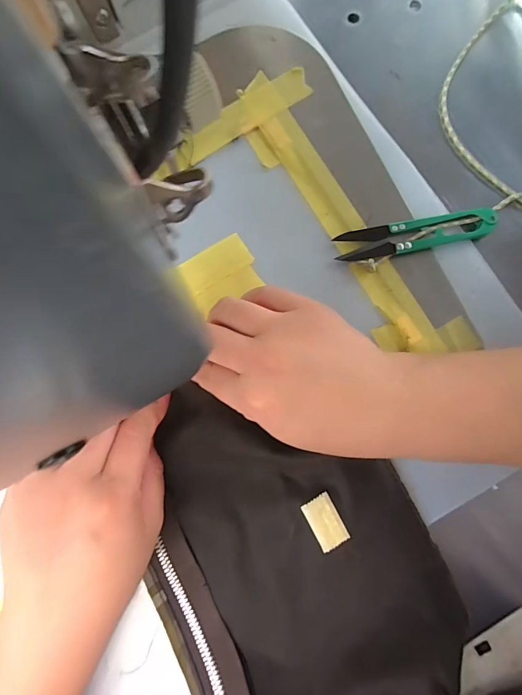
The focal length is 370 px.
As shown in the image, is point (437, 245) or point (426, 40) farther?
point (426, 40)

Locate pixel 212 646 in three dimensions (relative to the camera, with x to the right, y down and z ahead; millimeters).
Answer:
(-28, 176, 218)

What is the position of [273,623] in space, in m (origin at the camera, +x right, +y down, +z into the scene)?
(0.007, 0.163, 0.218)

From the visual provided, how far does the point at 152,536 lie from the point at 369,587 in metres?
0.129

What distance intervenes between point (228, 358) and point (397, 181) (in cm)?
18.0

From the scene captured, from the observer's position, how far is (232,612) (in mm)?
221

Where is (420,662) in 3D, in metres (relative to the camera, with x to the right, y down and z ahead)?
(0.087, 0.172, 0.202)

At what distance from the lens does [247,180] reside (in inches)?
10.31

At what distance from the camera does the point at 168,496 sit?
0.225 meters

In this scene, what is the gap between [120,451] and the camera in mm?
187

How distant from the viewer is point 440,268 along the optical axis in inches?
9.81

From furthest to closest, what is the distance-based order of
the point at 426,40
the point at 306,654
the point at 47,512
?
the point at 426,40
the point at 306,654
the point at 47,512

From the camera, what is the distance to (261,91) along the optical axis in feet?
0.879

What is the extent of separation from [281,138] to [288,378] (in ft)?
0.604

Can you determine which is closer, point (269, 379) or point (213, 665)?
point (269, 379)

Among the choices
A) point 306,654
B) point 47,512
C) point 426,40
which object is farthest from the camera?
point 426,40

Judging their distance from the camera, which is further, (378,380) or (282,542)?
(282,542)

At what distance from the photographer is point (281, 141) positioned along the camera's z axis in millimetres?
263

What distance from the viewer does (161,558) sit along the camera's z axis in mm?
224

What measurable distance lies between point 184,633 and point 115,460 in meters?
0.120

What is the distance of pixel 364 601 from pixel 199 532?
0.104m

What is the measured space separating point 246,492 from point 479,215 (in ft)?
0.773

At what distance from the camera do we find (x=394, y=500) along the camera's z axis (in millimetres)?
227
